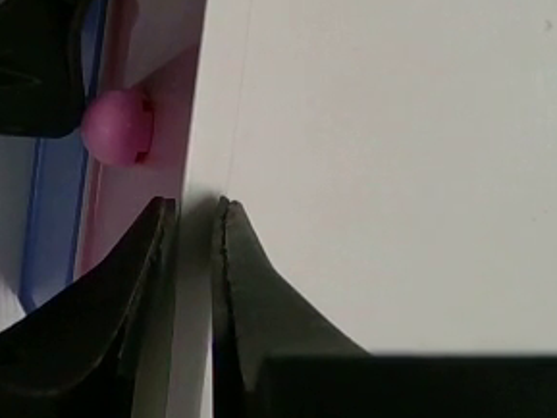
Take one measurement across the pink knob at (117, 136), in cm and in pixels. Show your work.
Actual size ≈ 1.6 cm
Edge pixels: (117, 91), (117, 164)
Size in pixels = 164 − 91 = 73 px
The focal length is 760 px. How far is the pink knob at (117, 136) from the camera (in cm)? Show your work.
Depth = focal length × actual size ÷ size in pixels = 760 × 1.6 ÷ 73 = 16.7 cm
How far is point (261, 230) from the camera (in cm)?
14.8
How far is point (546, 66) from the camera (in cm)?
17.5
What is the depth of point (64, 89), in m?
0.202
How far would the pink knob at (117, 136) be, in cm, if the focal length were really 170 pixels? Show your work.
Depth = focal length × actual size ÷ size in pixels = 170 × 1.6 ÷ 73 = 3.7 cm
